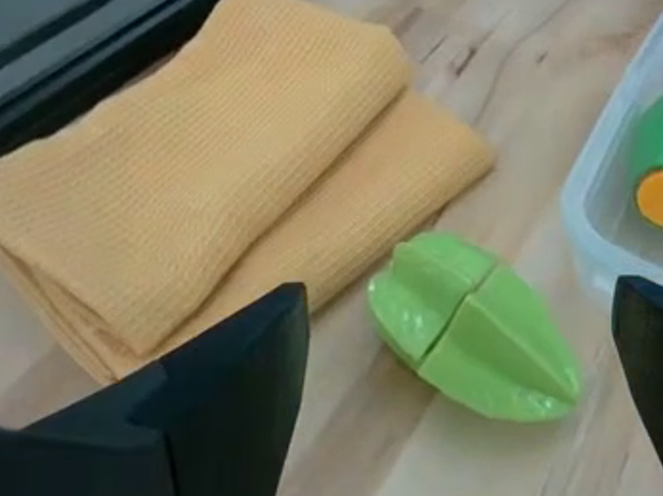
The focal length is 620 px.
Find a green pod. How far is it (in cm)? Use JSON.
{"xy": [469, 332], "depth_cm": 20.1}
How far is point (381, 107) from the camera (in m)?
0.287
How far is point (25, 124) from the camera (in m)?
0.285
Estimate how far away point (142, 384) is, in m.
0.068
